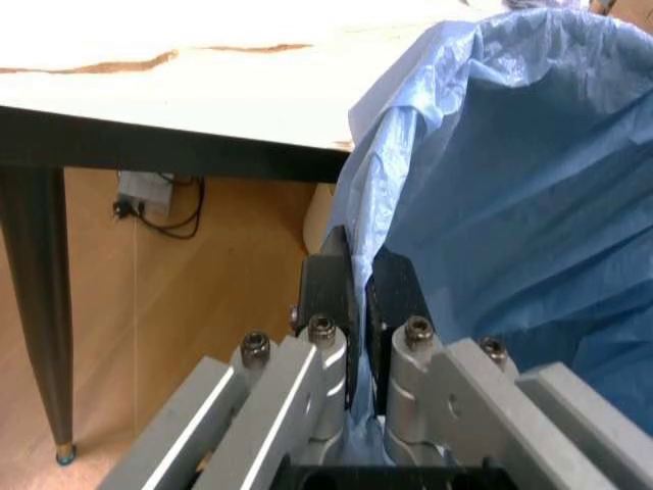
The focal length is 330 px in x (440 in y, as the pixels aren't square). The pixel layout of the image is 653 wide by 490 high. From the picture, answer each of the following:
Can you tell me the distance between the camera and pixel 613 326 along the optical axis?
0.196 metres

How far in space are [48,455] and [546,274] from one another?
0.906 meters

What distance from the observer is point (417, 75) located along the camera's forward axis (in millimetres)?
120

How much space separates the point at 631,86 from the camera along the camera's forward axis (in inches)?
6.16

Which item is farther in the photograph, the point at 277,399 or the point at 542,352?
the point at 542,352

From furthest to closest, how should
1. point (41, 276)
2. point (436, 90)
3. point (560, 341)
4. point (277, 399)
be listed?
1. point (41, 276)
2. point (560, 341)
3. point (436, 90)
4. point (277, 399)

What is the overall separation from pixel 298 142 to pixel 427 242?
102 millimetres

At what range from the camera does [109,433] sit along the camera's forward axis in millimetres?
732

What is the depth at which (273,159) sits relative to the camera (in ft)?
0.793

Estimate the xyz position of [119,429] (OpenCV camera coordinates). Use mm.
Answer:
(-463, 311, 742)

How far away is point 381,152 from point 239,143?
0.460 ft

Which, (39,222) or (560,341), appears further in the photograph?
(39,222)

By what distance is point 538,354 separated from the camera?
0.220 meters

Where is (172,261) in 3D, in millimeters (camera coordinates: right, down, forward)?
(-432, 34, 942)

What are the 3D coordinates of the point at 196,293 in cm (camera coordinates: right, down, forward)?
(-36.1, 10.0, 93.3)

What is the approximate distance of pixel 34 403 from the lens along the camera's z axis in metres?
0.699

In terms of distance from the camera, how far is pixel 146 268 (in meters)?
0.904

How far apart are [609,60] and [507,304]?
0.389ft

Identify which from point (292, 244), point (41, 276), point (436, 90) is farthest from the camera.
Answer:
point (292, 244)

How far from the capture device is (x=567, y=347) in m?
0.211

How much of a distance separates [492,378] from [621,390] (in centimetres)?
18.4

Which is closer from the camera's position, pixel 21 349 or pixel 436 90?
pixel 436 90

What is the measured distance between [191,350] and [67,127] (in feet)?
2.493
